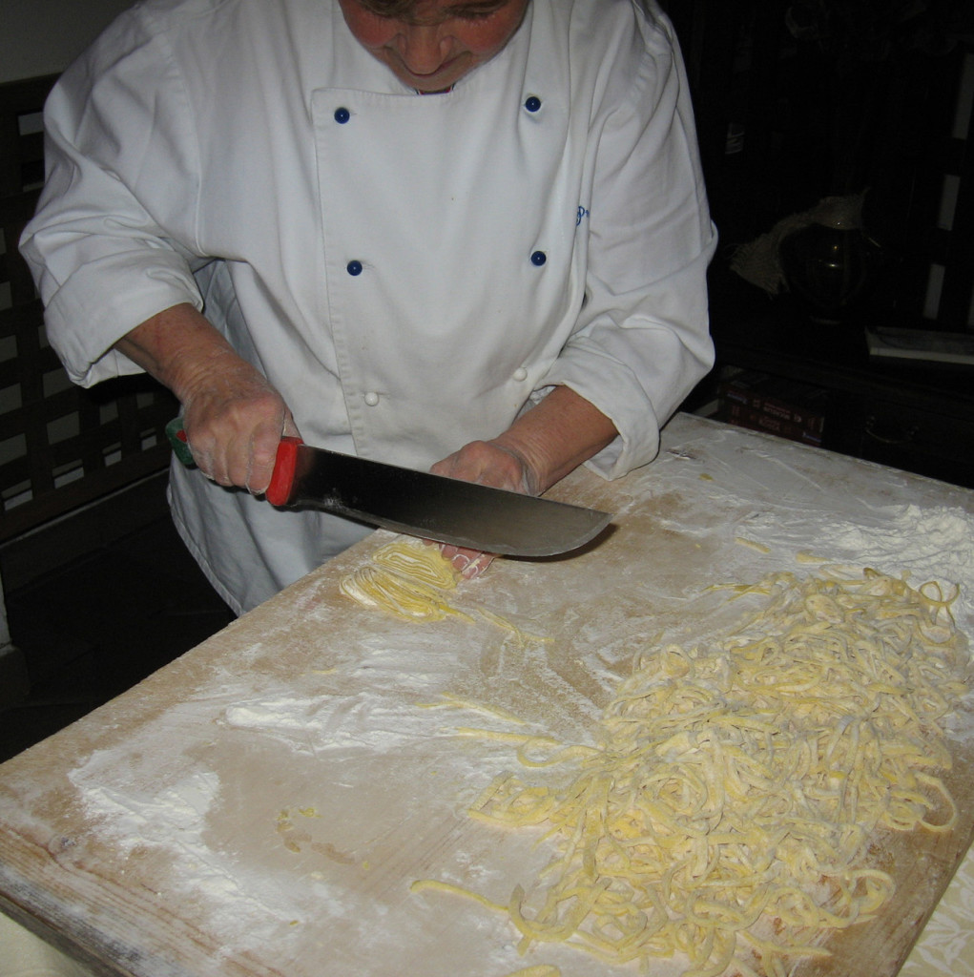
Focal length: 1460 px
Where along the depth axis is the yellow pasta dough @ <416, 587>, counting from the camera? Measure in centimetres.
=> 125.9 cm from the camera.
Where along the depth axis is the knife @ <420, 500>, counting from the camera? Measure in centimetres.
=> 127.7 cm from the camera.
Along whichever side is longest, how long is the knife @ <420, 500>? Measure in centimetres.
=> around 38.4 cm
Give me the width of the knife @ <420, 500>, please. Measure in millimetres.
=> About 56 mm.
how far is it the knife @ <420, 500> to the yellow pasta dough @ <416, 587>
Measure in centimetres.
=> It's about 7.7 cm.
